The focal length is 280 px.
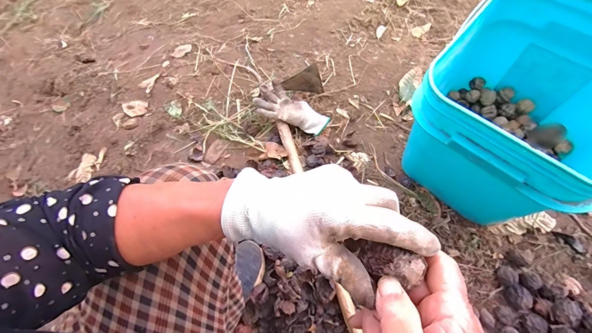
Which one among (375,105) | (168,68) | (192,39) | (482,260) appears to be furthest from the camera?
(192,39)

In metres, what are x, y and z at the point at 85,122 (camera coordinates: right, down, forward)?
(-0.665, -0.138, 0.894)

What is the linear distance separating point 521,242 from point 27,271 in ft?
2.817

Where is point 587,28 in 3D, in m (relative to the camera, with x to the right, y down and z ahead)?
(0.519, -0.245, 0.503)

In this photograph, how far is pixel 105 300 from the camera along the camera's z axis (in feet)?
1.027

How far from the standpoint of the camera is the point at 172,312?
0.318 m

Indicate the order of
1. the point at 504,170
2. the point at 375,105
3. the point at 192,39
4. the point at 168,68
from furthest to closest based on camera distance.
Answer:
the point at 192,39, the point at 168,68, the point at 375,105, the point at 504,170

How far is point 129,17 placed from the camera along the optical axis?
1.157 m

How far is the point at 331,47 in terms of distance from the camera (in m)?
0.990

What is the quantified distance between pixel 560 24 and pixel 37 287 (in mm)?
826

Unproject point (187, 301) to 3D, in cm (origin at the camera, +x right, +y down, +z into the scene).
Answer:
(-12.4, 15.4, 32.3)

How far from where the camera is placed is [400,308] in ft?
0.561

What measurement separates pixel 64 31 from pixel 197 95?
0.804m

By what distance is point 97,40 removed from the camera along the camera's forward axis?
1.107m

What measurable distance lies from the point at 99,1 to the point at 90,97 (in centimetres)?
57.6

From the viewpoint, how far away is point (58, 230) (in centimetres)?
23.3

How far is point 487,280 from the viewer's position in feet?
2.061

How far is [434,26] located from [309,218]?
1.092 metres

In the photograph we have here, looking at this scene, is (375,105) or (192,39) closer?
(375,105)

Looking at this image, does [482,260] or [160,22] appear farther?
[160,22]

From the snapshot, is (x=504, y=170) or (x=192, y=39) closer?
(x=504, y=170)

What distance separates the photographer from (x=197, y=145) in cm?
83.8

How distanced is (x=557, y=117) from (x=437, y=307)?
71.3 centimetres
